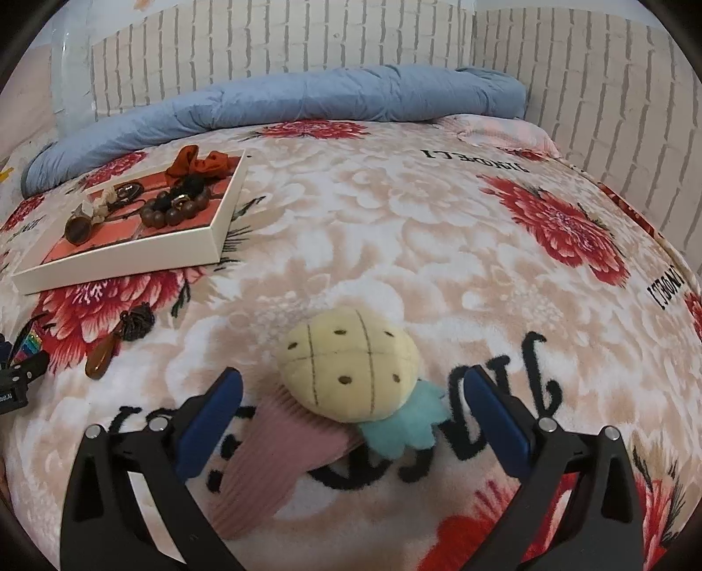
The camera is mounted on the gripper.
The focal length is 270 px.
From the camera's viewpoint, the farther of pixel (175, 420) and pixel (325, 113) is pixel (325, 113).
The camera sees pixel (212, 75) at a depth of 75.4cm.
From where the picture was taken, pixel (234, 305) is about 17.6cm away.
From the viewpoint of this photo, pixel (443, 157) is 44.4cm away.
In this image, the depth of pixel (347, 464) is roughly 10.3cm.
